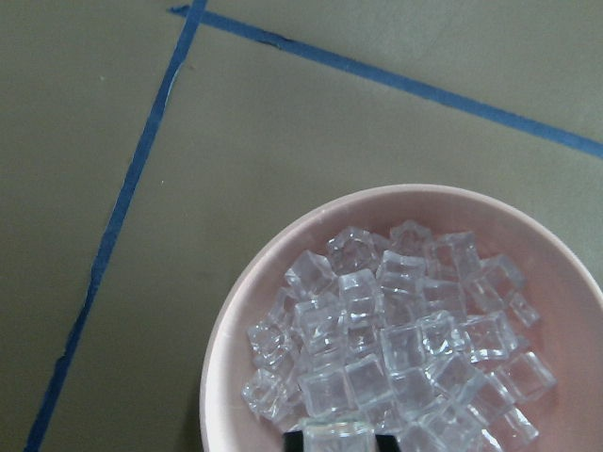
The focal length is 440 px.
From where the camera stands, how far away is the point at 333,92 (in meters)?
0.31

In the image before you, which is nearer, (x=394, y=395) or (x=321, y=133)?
(x=394, y=395)

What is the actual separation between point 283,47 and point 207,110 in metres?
0.07

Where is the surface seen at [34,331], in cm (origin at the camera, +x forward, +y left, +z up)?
(29.6, 18.3, -7.3)

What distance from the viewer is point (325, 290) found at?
247 millimetres

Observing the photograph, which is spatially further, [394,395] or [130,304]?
[130,304]

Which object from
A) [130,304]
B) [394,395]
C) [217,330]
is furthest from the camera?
[130,304]

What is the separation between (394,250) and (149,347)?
17.7 centimetres

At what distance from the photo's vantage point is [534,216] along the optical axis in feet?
1.01

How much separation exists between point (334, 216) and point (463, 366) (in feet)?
0.37

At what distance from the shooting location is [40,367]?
29.4 cm

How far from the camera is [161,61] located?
31.0 cm

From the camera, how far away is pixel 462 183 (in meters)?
0.31

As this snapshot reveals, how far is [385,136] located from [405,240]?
0.302ft

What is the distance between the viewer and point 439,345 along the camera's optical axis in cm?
24.0

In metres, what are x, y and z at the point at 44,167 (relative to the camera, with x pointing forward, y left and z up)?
(0.304, 0.180, 0.040)

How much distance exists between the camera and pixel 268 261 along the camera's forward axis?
21.3cm

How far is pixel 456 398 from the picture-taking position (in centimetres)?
23.9

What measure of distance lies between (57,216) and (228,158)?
125 mm

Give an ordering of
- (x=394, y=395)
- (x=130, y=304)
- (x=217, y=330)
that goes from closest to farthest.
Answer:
(x=217, y=330) < (x=394, y=395) < (x=130, y=304)

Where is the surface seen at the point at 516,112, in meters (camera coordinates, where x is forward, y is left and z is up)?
(0.312, -0.153, 0.080)

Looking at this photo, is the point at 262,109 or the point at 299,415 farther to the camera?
the point at 262,109

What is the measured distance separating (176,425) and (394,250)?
0.19 meters
